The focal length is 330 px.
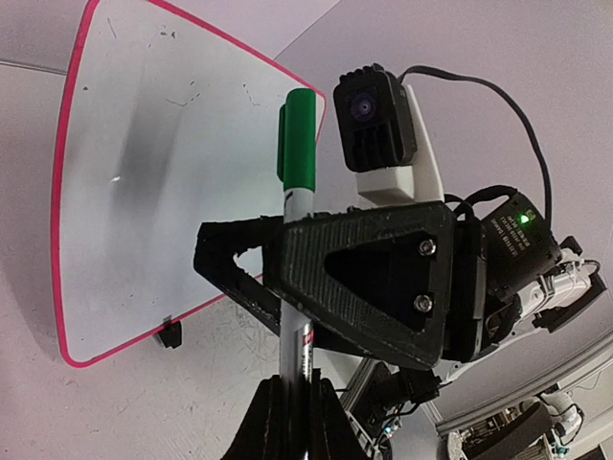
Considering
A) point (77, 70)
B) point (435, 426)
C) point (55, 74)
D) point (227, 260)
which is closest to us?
point (227, 260)

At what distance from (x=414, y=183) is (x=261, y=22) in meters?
0.680

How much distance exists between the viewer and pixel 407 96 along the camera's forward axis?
0.527 ft

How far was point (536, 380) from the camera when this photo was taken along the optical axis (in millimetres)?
560

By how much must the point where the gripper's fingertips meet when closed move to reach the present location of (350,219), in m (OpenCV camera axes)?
(0.016, -0.053, 0.006)

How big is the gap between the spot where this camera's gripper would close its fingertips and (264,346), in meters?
0.390

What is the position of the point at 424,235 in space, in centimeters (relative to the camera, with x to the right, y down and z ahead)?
(5.0, 0.4, 12.1)

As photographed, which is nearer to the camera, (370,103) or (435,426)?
(370,103)

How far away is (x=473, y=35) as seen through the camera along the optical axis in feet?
1.915

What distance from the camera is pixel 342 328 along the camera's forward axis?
0.095m

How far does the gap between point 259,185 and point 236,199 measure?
48mm

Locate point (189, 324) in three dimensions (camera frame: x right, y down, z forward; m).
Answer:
(-0.136, 0.125, 0.379)

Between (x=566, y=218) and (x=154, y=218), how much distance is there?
2.478ft

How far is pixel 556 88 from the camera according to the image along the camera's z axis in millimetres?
515

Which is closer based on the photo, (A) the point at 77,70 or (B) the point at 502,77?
(A) the point at 77,70

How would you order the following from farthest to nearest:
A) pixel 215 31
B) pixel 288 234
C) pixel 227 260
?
pixel 215 31
pixel 227 260
pixel 288 234

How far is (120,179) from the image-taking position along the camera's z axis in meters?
0.215

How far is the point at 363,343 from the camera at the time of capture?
0.330ft

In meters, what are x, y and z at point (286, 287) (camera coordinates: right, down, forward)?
(-0.003, 0.017, 0.084)

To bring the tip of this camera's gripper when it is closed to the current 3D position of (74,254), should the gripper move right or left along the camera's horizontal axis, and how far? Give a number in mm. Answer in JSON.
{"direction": "left", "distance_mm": 160}

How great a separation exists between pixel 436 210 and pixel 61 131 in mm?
209

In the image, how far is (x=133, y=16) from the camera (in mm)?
169

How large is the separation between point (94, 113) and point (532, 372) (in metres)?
0.885

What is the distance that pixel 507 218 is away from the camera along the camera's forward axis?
0.595ft

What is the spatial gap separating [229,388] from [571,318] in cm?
46.7

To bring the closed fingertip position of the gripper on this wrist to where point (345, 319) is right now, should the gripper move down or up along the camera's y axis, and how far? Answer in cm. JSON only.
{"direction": "up", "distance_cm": 2.3}

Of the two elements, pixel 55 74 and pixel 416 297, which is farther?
pixel 55 74
